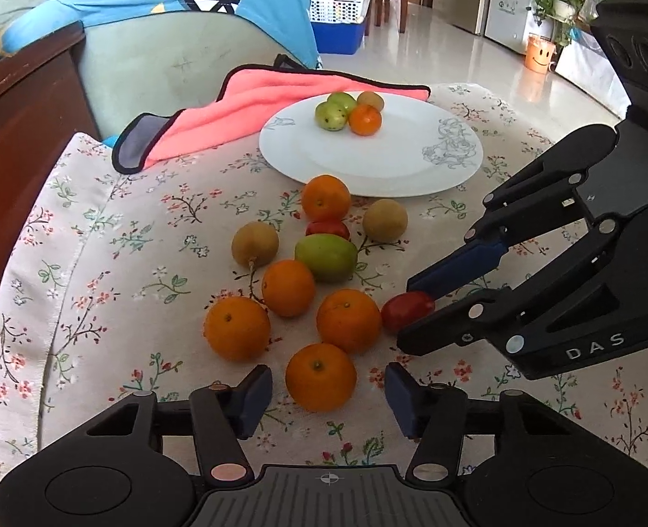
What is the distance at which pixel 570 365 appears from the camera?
87 mm

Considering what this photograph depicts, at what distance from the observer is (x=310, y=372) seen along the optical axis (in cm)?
14.3

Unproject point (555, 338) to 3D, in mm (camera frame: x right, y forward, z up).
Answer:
(72, 87, -22)

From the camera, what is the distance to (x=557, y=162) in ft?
0.461

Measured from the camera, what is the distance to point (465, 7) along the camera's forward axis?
2.296 metres

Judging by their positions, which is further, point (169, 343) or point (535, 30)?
point (535, 30)

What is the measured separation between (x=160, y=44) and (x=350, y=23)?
1.494 m

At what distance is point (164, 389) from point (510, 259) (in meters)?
0.230

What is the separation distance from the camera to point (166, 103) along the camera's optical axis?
0.396 metres

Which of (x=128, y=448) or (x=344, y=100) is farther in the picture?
(x=344, y=100)

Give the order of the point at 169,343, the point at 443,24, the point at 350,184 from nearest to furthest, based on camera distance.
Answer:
the point at 169,343 < the point at 350,184 < the point at 443,24

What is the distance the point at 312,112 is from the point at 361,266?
0.689 feet

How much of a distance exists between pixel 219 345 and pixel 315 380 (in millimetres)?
50

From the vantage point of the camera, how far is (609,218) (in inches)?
3.81

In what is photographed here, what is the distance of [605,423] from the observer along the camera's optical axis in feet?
0.439

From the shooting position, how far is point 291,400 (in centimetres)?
15.8

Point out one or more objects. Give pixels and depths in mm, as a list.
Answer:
- pink cloth [237,112]: 327 mm
- floral tablecloth [99,246]: 237 mm
- green fruit [327,256]: 189 mm
- pale green cushion [163,71]: 362 mm
- white plate [376,167]: 276 mm

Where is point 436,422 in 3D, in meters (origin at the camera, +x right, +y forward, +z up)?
(0.029, 0.079, -0.041)
